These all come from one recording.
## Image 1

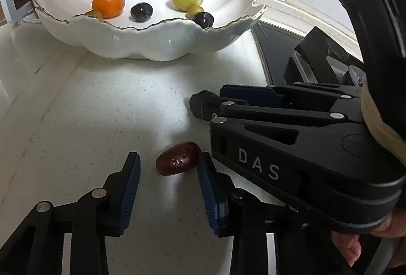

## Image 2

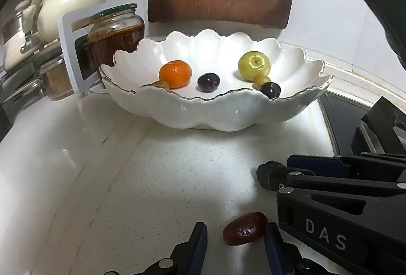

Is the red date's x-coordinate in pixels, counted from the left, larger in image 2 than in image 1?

Yes

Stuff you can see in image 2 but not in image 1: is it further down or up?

Up

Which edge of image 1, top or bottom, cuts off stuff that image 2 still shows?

Top

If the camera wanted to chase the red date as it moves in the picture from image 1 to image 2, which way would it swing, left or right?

Right

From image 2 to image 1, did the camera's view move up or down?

Down

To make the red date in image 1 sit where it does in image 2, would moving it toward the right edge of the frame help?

Yes

